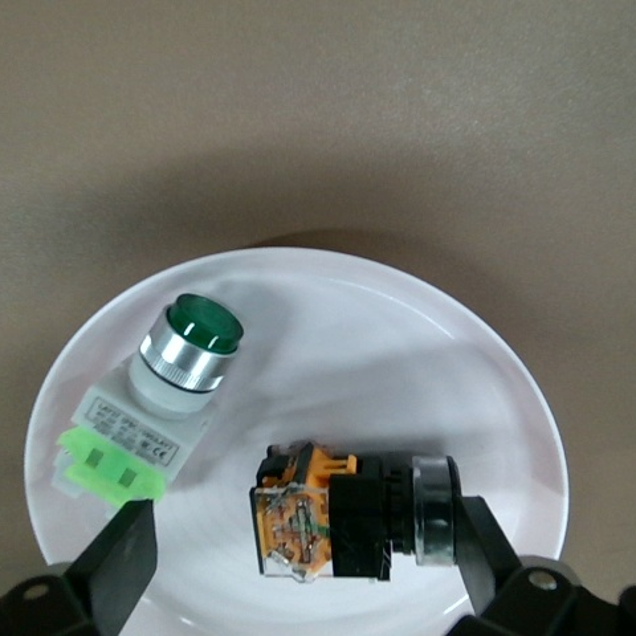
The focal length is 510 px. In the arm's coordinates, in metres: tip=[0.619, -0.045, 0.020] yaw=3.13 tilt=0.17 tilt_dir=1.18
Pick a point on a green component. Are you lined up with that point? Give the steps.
Green component: pixel (102, 469)
Spot straight below the gripper: (305, 506)
Offset right in the picture ~ -0.063 m
Offset up in the picture ~ 0.014 m
Picture right, in the arm's axes = (cos(yaw), sin(yaw)) = (cos(3.13), sin(3.13)) = (-1.000, 0.012)
Picture up, in the arm's axes = (-sin(yaw), cos(yaw)) = (-0.012, -1.000)
Move = offset right * picture right + offset up * picture up = -0.063 * (-1.000, 0.012) + 0.014 * (-0.012, -1.000) = (0.063, -0.015) m
Goal = tip + move = (0.619, -0.045) + (0.063, -0.015) = (0.682, -0.060) m
Length of the move = sqrt(0.063**2 + (-0.015)**2) = 0.065 m
Lined up (within 0.02 m)? 0.065 >= 0.02, so no
